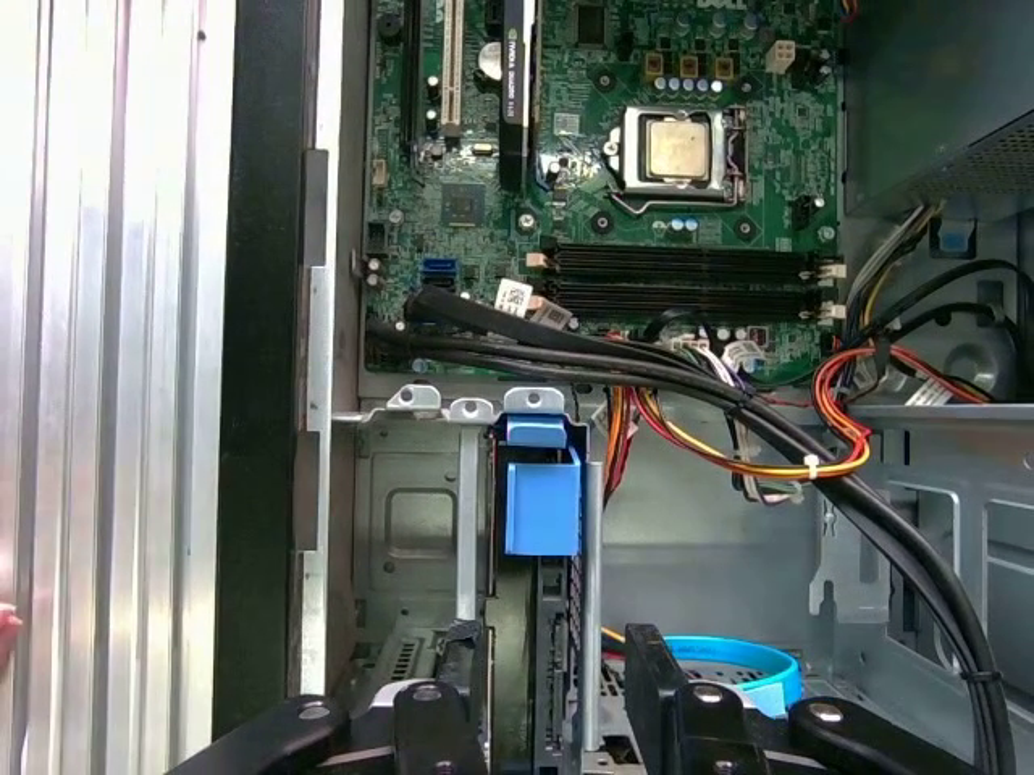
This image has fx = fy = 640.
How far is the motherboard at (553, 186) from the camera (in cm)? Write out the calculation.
Real span ≈ 24.4 cm
Endpoints: (368, 184), (837, 190)
Span in the image = √((837 − 368)² + (190 − 184)²) = 469 px
Distance = focal length × real span / span in the image = 640 × 24.4 / 469 = 33.3 cm
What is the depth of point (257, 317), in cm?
16.3
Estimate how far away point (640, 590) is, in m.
0.339
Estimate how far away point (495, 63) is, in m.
0.320
